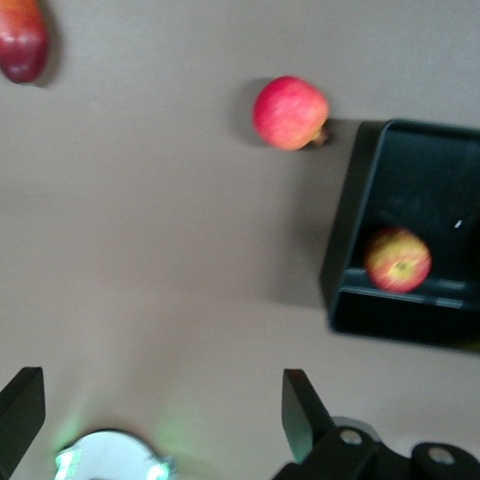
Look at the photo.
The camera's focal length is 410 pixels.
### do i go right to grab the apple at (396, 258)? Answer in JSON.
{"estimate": true}

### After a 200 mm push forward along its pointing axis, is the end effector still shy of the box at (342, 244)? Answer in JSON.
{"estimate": true}

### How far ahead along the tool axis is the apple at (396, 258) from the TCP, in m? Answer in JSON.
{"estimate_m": 0.297}

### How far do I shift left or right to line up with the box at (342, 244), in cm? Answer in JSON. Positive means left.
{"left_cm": -18.3}

